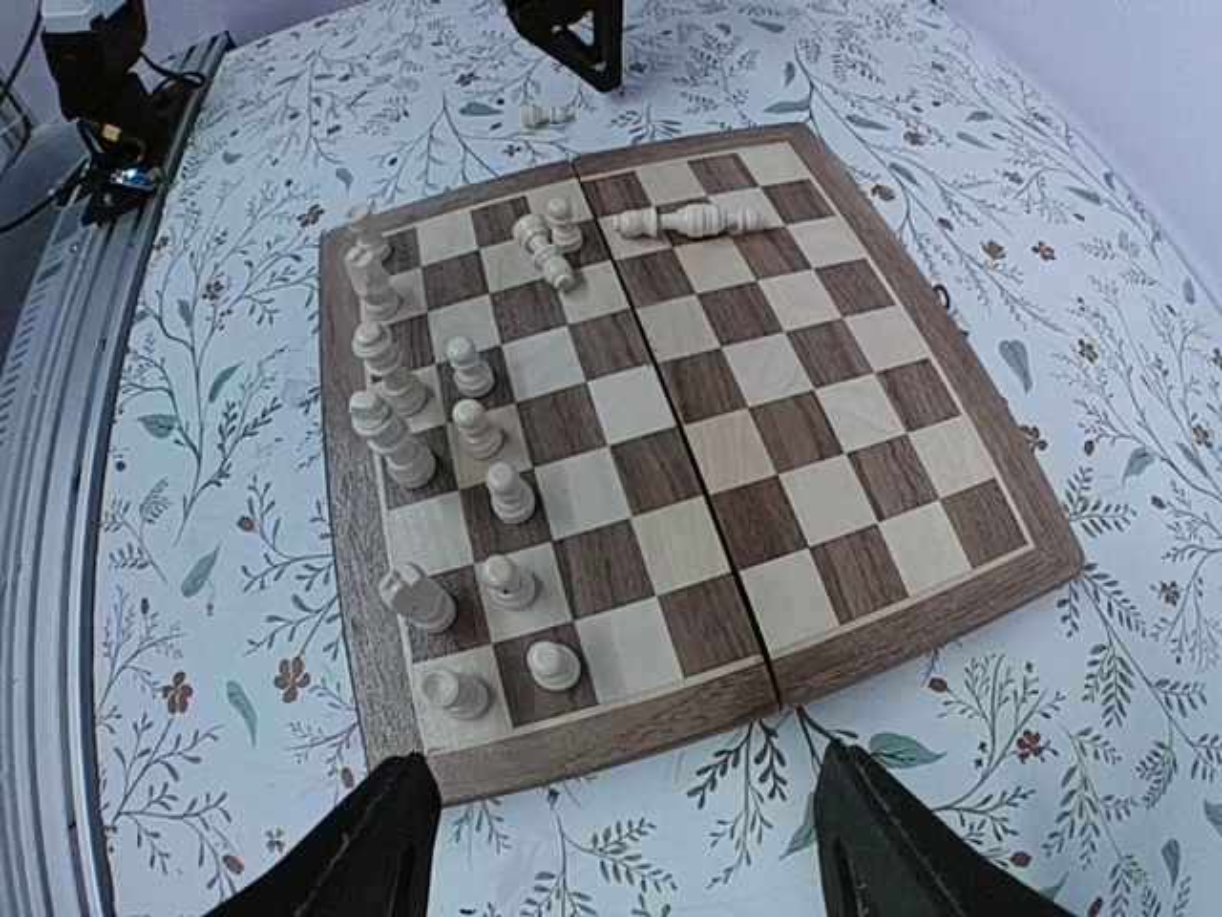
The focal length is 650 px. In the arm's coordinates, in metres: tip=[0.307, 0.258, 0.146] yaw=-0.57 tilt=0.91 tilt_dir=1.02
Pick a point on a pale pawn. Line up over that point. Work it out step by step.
Pale pawn: at (510, 495)
Going straight down, the gripper lands at: (633, 773)
Error right in the image ≈ -0.040 m
Error up in the image ≈ 0.093 m
Image right, in the arm's axes = (cos(yaw), sin(yaw)) = (cos(-0.57), sin(-0.57)) = (0.842, -0.540)
Image up, in the arm's axes = (-sin(yaw), cos(yaw)) = (0.540, 0.842)
Move = error right * image right + error up * image up = -0.040 * (0.842, -0.540) + 0.093 * (0.540, 0.842) = (0.017, 0.100) m
Goal = tip + move = (0.307, 0.258) + (0.017, 0.100) = (0.324, 0.358) m
Distance to move = sqrt(0.017^2 + 0.100^2) = 0.101 m
Lined up before moving (within 0.02 m)? 0.101 >= 0.02, so no
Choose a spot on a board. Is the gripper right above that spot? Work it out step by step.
Board: at (778, 467)
Going straight down, the gripper lands at: (633, 773)
Error right in the image ≈ 0.058 m
Error up in the image ≈ 0.108 m
Image right, in the arm's axes = (cos(yaw), sin(yaw)) = (cos(-0.57), sin(-0.57)) = (0.842, -0.540)
Image up, in the arm's axes = (-sin(yaw), cos(yaw)) = (0.540, 0.842)
Move = error right * image right + error up * image up = 0.058 * (0.842, -0.540) + 0.108 * (0.540, 0.842) = (0.107, 0.060) m
Goal = tip + move = (0.307, 0.258) + (0.107, 0.060) = (0.414, 0.318) m
Distance to move = sqrt(0.107^2 + 0.060^2) = 0.123 m
Lined up (within 0.02 m)? 0.123 >= 0.02, so no
